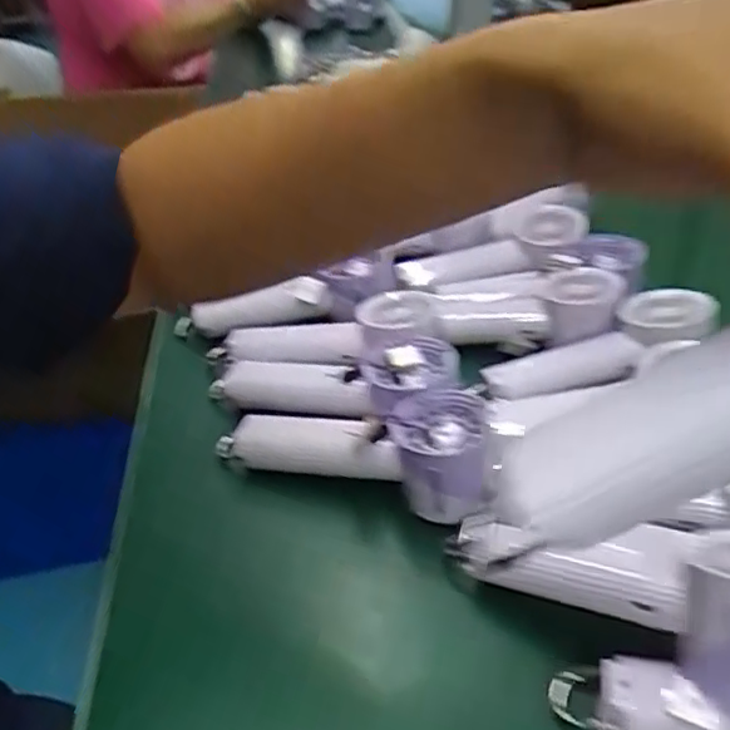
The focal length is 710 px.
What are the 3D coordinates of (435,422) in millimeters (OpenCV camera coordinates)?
(46, 37, 461)

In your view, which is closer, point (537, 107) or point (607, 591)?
point (537, 107)

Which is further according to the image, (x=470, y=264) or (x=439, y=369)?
(x=470, y=264)

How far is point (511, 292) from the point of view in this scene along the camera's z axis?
24.84 inches

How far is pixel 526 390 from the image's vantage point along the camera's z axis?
0.531 metres

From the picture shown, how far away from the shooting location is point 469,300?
0.647m

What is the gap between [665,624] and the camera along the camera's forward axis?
1.144 ft

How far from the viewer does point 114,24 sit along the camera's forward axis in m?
1.198

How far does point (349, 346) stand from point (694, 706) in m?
0.325

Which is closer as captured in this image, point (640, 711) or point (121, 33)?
point (640, 711)

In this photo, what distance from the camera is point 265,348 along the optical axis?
0.570 meters

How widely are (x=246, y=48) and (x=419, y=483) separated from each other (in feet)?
3.629

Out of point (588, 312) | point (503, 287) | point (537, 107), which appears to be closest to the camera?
point (537, 107)

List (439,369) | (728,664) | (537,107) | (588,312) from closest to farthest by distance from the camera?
(537,107)
(728,664)
(439,369)
(588,312)

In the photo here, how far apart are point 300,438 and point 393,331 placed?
0.349ft

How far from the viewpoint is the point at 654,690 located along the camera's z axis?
1.106ft

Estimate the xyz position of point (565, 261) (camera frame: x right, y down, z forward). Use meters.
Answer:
(0.173, -0.089, 0.616)

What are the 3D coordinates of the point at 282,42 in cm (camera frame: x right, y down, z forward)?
(-16.8, -66.0, 146.0)

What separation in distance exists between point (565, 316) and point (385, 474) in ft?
0.682

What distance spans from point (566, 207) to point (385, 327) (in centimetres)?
23.8

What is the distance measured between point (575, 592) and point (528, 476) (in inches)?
2.99

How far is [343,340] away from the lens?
1.833ft

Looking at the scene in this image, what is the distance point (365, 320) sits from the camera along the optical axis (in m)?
0.555
